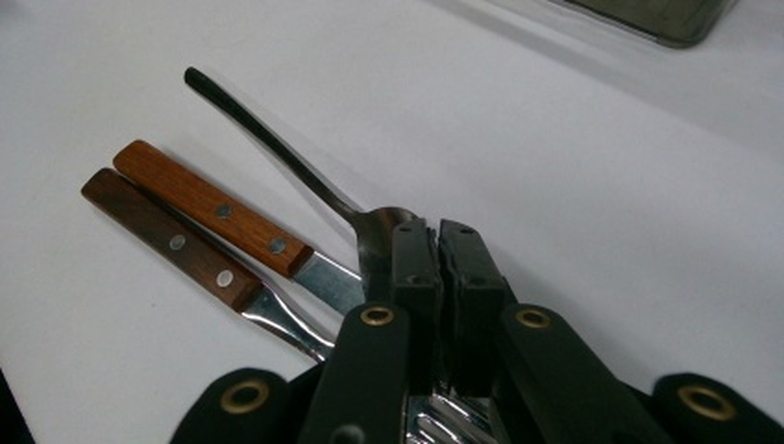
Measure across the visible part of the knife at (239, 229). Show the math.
True size ≈ 1.2 cm
Edge pixels: (231, 242), (250, 212)
Size in the image = √((250 − 231)² + (242 − 212)²) = 36 px
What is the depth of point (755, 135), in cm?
13.9
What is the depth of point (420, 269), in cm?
8.0
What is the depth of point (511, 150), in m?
0.15
